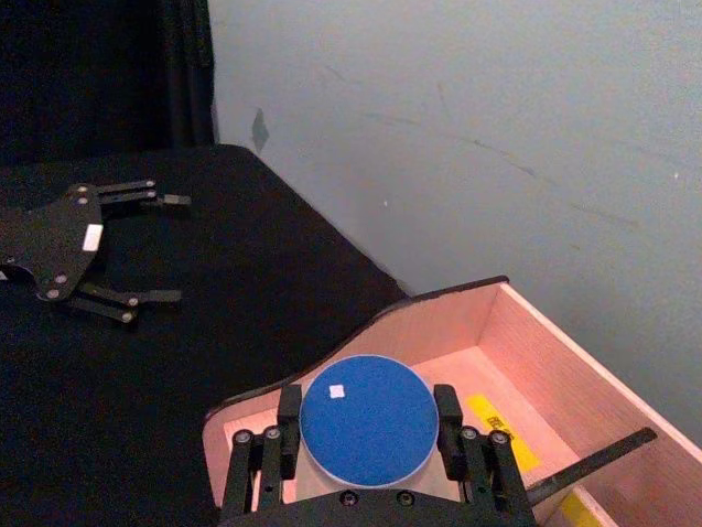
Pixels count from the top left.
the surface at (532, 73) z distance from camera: 29.2cm.
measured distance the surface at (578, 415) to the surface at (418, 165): 25.8cm.
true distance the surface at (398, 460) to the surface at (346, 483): 1.8cm.
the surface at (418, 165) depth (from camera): 41.2cm.
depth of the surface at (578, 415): 22.9cm.
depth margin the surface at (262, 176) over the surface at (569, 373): 45.2cm.
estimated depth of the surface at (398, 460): 13.7cm.
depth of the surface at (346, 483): 13.2cm.
